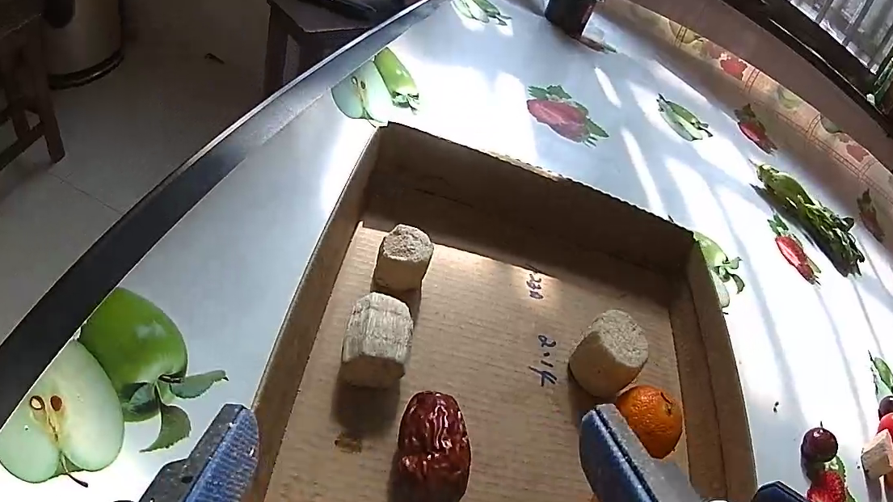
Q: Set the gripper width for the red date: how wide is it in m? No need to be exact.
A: approx. 0.03 m
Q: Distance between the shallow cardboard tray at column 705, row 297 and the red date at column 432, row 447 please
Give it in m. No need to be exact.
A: approx. 0.18 m
